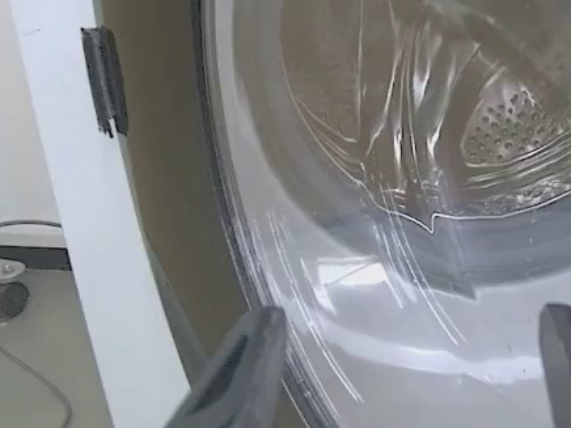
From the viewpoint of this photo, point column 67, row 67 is 44.9 centimetres away.
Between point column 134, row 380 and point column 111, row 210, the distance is 16.0 centimetres.
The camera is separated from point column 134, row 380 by 56.5 centimetres.
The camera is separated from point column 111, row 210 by 49.1 centimetres.
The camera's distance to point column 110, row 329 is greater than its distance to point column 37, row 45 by 9.6 centimetres.
